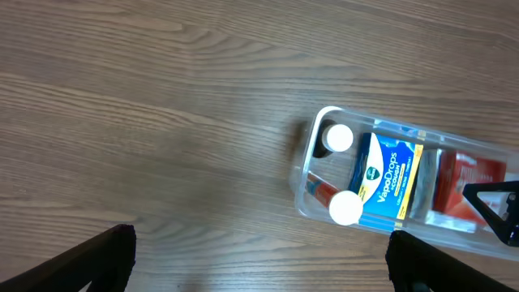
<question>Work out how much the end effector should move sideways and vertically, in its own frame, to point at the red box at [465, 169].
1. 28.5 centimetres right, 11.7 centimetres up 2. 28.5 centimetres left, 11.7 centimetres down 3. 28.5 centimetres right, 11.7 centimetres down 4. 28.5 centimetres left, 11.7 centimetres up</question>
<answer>3</answer>
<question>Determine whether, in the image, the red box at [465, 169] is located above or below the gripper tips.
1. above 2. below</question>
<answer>1</answer>
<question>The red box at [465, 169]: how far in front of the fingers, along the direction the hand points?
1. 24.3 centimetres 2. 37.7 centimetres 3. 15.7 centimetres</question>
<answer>1</answer>
